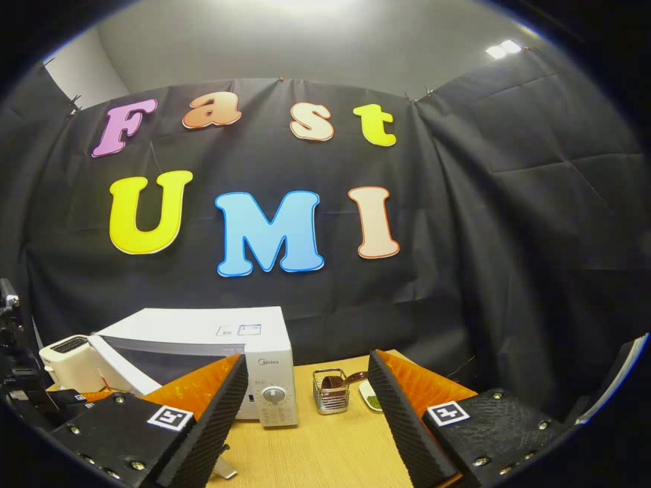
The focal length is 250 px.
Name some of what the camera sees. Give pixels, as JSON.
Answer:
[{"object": "pale wooden table", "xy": [310, 453]}, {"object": "small wire basket", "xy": [330, 393]}]

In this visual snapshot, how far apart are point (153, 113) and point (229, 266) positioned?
82.2cm

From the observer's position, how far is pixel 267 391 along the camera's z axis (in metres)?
0.326

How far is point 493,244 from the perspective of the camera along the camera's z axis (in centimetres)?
72.6

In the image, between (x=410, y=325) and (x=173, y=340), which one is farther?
(x=410, y=325)

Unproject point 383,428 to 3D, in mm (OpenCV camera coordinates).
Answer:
(128, 411, 333)

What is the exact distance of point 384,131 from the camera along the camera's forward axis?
94.4cm

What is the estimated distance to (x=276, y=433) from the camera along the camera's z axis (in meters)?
0.318

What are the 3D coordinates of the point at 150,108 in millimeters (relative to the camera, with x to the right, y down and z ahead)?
(-717, -678, 661)

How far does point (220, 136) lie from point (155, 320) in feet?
2.377

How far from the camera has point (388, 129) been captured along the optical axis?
95.5cm

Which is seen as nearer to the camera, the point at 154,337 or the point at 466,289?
the point at 154,337

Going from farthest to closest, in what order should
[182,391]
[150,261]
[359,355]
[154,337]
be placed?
1. [359,355]
2. [150,261]
3. [154,337]
4. [182,391]

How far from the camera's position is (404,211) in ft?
2.920

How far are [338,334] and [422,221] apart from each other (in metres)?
0.577

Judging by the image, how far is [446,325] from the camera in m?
0.817

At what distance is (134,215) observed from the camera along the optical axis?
0.602m

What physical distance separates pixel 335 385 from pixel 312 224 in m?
0.555
